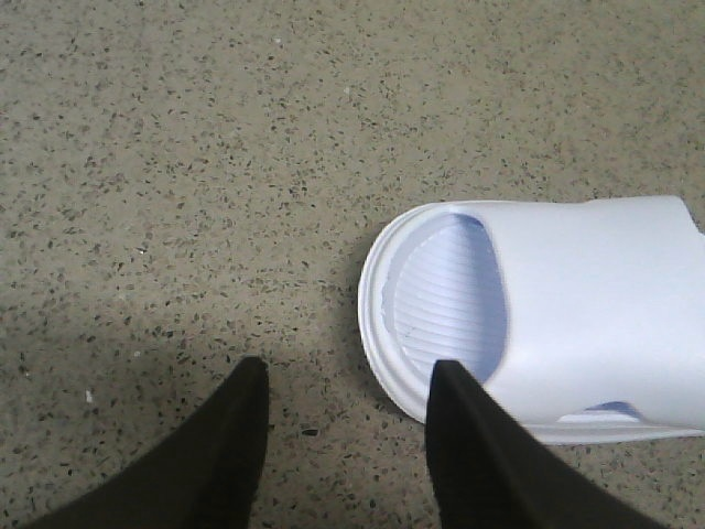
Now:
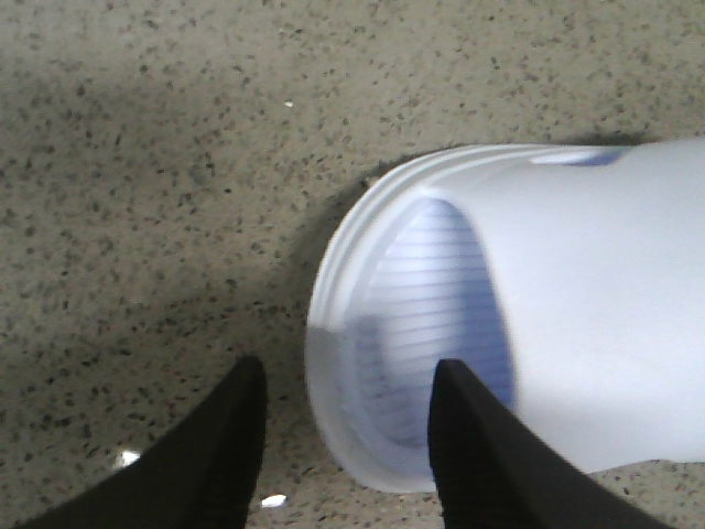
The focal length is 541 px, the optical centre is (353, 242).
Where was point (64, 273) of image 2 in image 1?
[195, 235]
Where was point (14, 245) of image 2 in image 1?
[168, 211]
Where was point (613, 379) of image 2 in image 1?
[582, 330]
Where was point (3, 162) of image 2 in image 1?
[174, 163]
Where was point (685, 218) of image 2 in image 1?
[630, 232]
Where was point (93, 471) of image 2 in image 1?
[183, 372]
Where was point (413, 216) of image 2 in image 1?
[441, 226]
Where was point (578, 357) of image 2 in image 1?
[556, 310]
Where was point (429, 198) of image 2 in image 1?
[454, 214]
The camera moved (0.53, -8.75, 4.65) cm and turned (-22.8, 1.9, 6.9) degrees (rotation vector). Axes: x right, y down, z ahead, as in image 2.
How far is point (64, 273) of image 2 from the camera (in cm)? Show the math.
In image 1: (195, 235)
Lens distortion: small
With the camera's turn undone = (195, 235) rotated by (22.8, -1.9, -6.9) degrees = (148, 29)
Parallax in y = 29 - 273 = -244 px
Pixels from centre = 29 - 242 = -213 px
Depth = (focal length * move down - pixels from centre * move ahead) / parallax = (541 * (-8.75) - (-213) * 4.65) / (-244) = (-4733.75 - (-990.45)) / (-244) = -3743.3 / (-244) = 15.3 cm
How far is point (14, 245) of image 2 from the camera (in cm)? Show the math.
In image 1: (168, 211)
Lens distortion: small
With the camera's turn undone = (168, 211) rotated by (22.8, -1.9, -6.9) degrees = (111, 4)
Parallax in y = 4 - 245 = -241 px
Pixels from centre = 4 - 242 = -238 px
Depth = (focal length * move down - pixels from centre * move ahead) / parallax = (541 * (-8.75) - (-238) * 4.65) / (-241) = (-4733.75 - (-1106.7)) / (-241) = -3627.05 / (-241) = 15.1 cm
